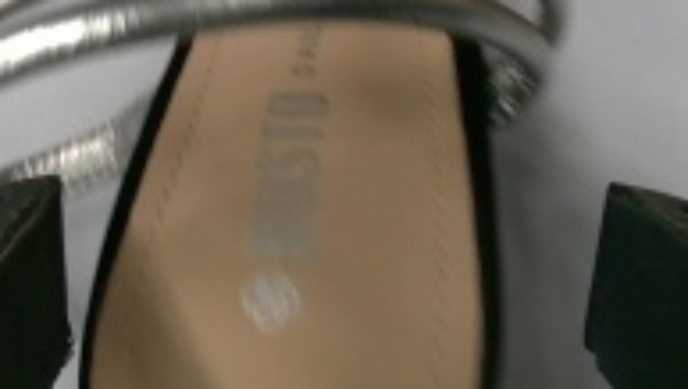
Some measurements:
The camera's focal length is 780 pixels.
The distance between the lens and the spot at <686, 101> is 164 mm.
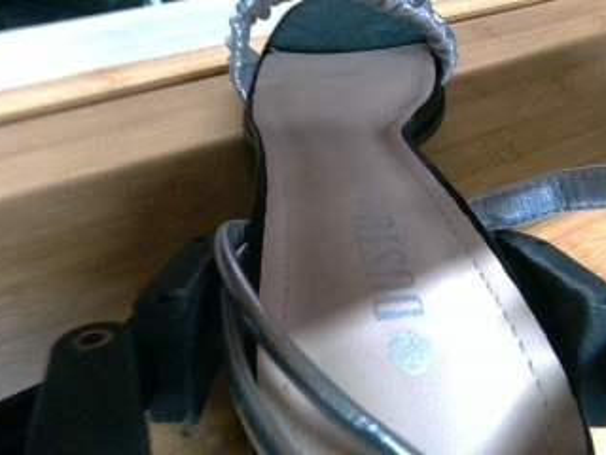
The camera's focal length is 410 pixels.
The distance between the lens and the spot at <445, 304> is 74 mm.
